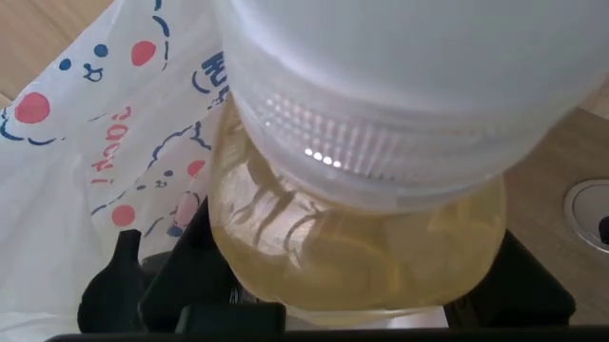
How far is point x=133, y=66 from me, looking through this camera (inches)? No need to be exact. Close to 6 inches.
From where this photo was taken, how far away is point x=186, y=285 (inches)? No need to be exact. That's 3 inches.
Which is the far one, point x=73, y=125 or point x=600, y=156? Farther: point x=600, y=156
